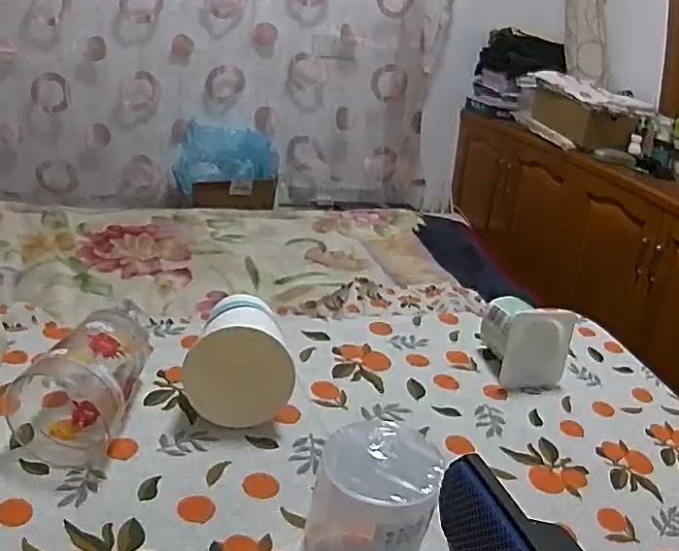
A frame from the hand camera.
Let me know the depth of point 253,189. Answer in a sentence. Point 253,189 lies at roughly 2.08 m from the camera.
Please tell me the depth of point 120,111 as seen from the camera. Answer in a sentence. Relative to the camera, point 120,111 sits at a depth of 2.03 m.
How far does point 535,27 lie from the point of view of this shot? Answer in a sentence. Along the camera's viewing axis, point 535,27 is 2.38 m out.
camera distance: point 62,164 less than point 33,344? True or false? false
Point 471,88 closer than 4 m to the lens? True or false? true
Camera-to-point 365,33 range? Answer in a sentence. Point 365,33 is at a depth of 2.17 m.
distance point 33,344 and point 120,111
Answer in a sentence. The vector from point 33,344 to point 120,111 has a length of 1.82 m.
